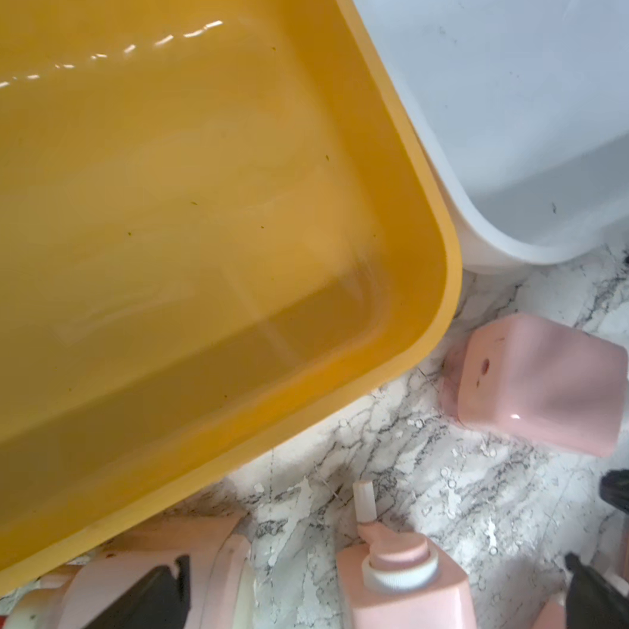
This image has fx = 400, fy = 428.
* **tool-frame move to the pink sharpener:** 1.9 centimeters to the right / 7.0 centimeters down / 3.3 centimeters forward
